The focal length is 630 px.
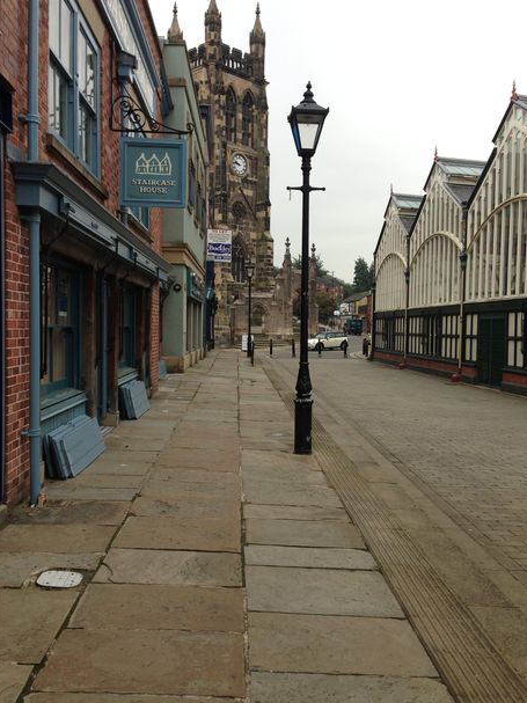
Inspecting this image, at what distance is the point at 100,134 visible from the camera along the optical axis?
8855 mm

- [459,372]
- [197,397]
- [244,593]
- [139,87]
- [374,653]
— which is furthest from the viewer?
[459,372]

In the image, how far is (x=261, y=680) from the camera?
326cm

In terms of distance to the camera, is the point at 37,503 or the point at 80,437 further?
the point at 80,437

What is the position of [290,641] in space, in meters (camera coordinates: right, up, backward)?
(0.15, -1.68, -3.68)

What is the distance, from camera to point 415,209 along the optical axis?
31.6 metres

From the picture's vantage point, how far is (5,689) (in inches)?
121

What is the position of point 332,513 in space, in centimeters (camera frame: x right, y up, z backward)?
(69, -161, -628)

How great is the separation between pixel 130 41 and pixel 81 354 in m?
6.03

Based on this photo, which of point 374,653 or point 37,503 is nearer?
point 374,653

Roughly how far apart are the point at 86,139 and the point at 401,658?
752 cm

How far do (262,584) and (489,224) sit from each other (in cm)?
1857

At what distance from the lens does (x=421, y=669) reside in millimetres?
3428

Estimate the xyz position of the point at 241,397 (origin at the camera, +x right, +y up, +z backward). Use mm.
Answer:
(-545, -1146, -15691)

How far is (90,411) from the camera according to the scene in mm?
8826

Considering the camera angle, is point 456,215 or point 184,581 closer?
point 184,581

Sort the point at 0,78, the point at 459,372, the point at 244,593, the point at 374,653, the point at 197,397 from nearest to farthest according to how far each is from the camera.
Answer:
the point at 374,653 < the point at 244,593 < the point at 0,78 < the point at 197,397 < the point at 459,372

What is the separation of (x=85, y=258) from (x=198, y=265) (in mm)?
19765

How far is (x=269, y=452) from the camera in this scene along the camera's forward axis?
9119 mm

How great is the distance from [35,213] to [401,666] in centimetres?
462

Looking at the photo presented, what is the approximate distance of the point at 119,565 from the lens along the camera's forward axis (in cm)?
464

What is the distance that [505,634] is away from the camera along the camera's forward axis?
392 cm

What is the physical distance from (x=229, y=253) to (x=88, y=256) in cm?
2375
